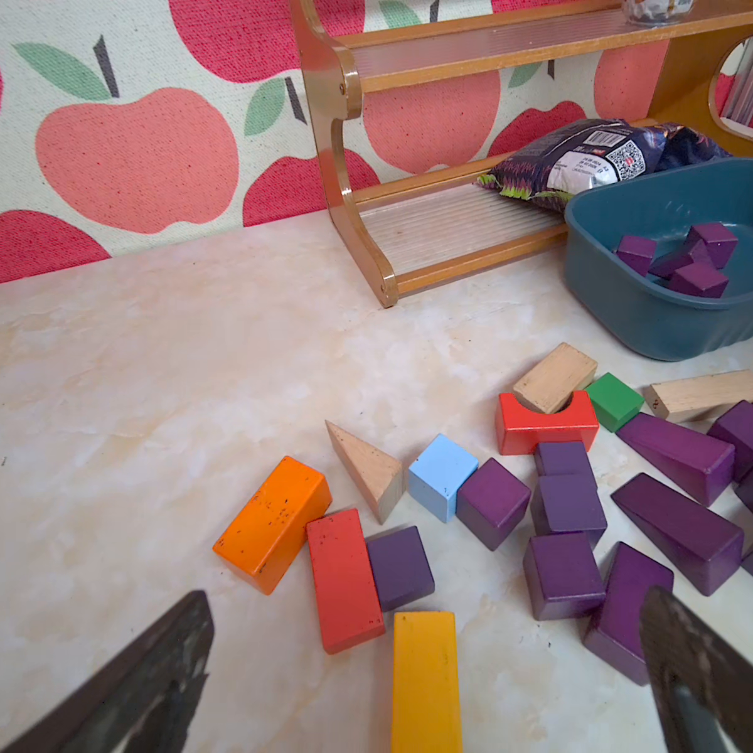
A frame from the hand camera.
**Nudge the yellow block at <425, 725> a little rightward in the picture: are the barcode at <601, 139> and the yellow block at <425, 725> then further apart or closer together?**
closer together

**A vertical line starts at the photo's centre and slides sideways. To reach a side edge without ever crossing the purple brick at <698, 539>, which way should it slide, left or right?**
left

**To increase the gap between the purple brick at <698, 539> and the yellow block at <425, 725> by moving only the purple brick at <698, 539>, do I sweep it right or left in the image?**
right

**From the viewpoint of someone looking back toward the camera, is the barcode on their right or left?**
left

**Pushing a blind up over this picture from the bottom, which disappears first: the yellow block at <425, 725> or the barcode?**
the yellow block

**If they were matching objects, which would take up more pixels in this wrist-camera shot, the barcode or the purple brick at <698, 539>?**
the purple brick

